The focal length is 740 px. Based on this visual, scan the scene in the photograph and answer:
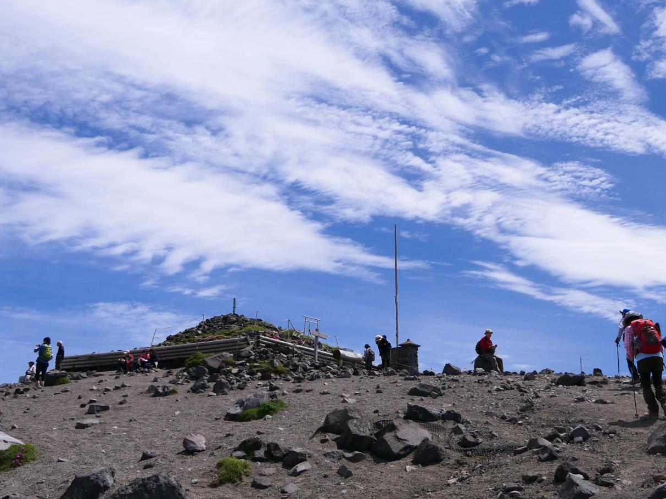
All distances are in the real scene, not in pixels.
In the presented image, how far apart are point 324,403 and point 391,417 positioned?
3.18 meters

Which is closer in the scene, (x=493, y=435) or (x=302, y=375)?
(x=493, y=435)

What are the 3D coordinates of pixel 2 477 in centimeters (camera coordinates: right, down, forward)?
(-711, 495, 1661)

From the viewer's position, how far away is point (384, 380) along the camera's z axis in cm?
2526

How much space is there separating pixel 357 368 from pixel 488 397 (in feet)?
40.7

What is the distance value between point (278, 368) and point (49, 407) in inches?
345

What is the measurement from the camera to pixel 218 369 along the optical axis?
97.7 feet

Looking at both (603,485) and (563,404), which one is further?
(563,404)

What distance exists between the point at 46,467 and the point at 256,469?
16.0 feet

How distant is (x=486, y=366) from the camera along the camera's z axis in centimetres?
2912

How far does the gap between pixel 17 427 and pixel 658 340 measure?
54.4 feet

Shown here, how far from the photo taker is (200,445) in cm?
1720

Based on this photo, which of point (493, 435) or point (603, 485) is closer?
point (603, 485)

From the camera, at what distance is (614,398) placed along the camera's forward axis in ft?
61.2

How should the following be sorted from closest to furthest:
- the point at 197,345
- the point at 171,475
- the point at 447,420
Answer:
the point at 171,475 → the point at 447,420 → the point at 197,345

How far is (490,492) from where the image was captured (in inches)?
492

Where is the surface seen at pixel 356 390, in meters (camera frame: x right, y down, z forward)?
(0.73, 4.31, 22.59)

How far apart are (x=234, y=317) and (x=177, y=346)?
772 inches

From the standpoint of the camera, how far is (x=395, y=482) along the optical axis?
46.0ft

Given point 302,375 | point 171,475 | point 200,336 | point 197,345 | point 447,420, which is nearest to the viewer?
point 171,475

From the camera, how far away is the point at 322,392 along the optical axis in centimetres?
2256

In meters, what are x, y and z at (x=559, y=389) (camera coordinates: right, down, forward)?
(6.50, 4.04, 20.96)

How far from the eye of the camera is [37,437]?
19.4 metres
